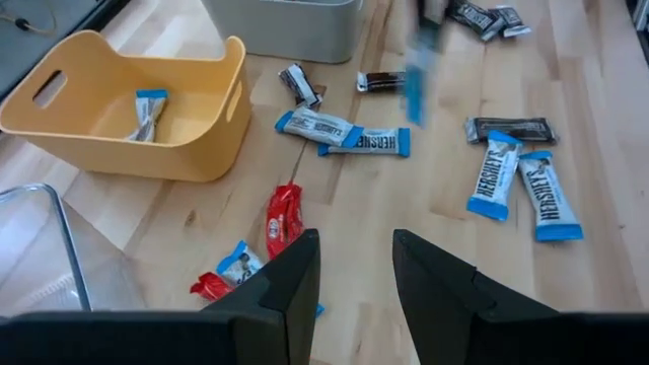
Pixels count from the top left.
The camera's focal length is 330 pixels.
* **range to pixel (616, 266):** 0.264 m
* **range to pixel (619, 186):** 0.301 m
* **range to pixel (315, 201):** 0.312 m
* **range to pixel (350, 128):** 0.332 m
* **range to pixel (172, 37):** 0.460 m
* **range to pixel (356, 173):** 0.325 m
